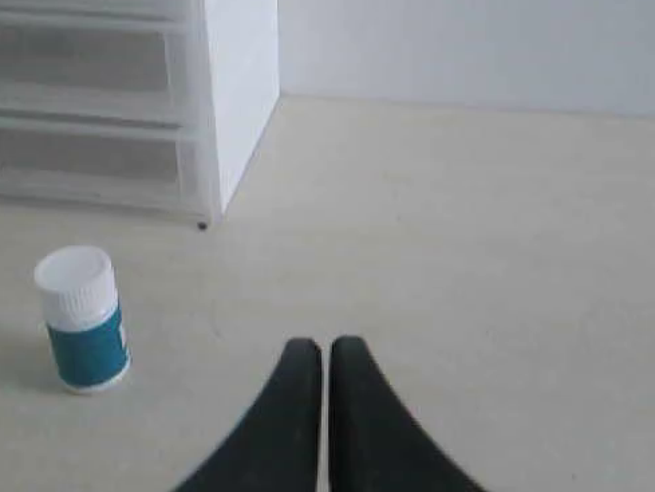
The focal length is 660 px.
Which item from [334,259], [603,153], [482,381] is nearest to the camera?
[482,381]

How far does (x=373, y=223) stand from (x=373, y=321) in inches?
4.26

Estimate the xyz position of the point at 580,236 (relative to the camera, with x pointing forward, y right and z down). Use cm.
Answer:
(48.1, 18.4, -0.7)

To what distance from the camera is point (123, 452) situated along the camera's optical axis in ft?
1.075

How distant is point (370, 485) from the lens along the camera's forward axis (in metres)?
0.073

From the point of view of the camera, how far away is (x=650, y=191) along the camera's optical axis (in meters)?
0.536

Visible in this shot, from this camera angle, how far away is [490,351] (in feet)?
1.262

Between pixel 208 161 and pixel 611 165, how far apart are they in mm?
346

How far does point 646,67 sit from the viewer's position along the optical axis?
0.614 m

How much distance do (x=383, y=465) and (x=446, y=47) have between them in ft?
1.973

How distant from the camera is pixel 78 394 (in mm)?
357

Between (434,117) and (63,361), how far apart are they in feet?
1.397

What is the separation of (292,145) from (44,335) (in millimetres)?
281

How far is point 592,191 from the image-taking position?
53.5 centimetres

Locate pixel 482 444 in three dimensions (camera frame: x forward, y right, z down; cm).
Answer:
(33.3, 7.7, 9.7)

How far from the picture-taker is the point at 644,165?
1.872 ft

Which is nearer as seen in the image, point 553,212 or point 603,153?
point 553,212

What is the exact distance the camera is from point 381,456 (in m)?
0.079

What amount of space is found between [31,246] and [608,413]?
0.378 m

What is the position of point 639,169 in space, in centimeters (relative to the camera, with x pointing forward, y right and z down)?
(56.6, 26.8, -6.6)

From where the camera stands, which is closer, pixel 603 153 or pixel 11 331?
pixel 11 331

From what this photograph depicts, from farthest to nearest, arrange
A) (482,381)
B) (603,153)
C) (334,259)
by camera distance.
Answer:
(603,153) → (334,259) → (482,381)
